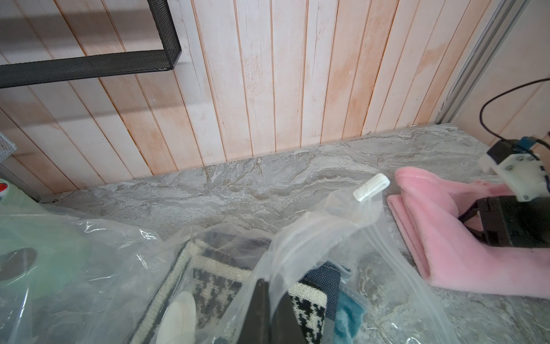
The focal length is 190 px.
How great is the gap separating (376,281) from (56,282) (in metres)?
0.502

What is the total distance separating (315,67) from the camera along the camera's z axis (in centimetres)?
44.1

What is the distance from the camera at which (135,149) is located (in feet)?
1.520

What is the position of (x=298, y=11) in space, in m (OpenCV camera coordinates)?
(0.054, -0.296, 0.371)

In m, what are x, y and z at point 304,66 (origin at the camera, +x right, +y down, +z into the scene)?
(0.076, -0.231, 0.435)

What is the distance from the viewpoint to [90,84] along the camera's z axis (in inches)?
14.46

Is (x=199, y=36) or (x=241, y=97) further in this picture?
(x=241, y=97)

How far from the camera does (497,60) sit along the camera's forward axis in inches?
19.00

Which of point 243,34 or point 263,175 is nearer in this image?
point 243,34

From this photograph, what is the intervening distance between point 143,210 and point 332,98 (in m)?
0.510

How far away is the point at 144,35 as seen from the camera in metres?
0.341

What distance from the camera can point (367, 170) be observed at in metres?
0.459

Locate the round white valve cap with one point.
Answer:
(178, 316)

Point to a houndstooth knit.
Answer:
[220, 285]

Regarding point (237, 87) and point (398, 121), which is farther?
point (398, 121)

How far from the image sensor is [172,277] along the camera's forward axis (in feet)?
0.925

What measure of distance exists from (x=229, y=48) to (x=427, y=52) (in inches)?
19.17

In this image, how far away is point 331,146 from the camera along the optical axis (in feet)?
1.730

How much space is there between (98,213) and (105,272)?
145mm
